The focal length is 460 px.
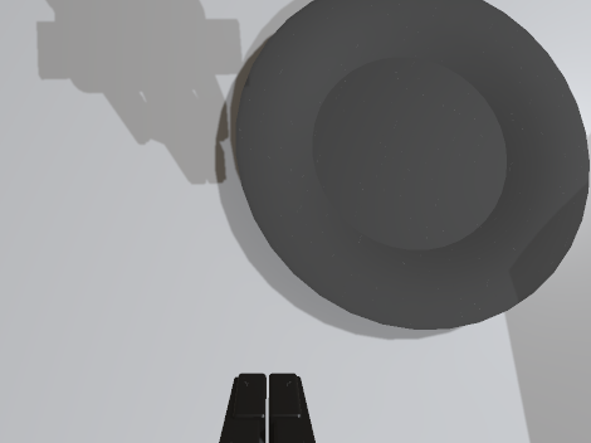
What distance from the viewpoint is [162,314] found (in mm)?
264

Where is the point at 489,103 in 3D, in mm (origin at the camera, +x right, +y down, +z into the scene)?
(129, -78, 317)

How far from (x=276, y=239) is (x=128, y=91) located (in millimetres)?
132

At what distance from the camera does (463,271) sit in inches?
11.20

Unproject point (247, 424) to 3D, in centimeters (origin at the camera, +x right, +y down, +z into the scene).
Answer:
(-1.3, 5.5, 12.4)

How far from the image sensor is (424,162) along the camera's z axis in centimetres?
30.2

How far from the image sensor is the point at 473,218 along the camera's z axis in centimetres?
29.9

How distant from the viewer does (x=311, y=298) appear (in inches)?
10.95

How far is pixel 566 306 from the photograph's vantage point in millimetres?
301

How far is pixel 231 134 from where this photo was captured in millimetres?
292

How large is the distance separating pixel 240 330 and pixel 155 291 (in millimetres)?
55

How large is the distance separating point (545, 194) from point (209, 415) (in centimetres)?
24.7

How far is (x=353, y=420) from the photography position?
26.7 centimetres
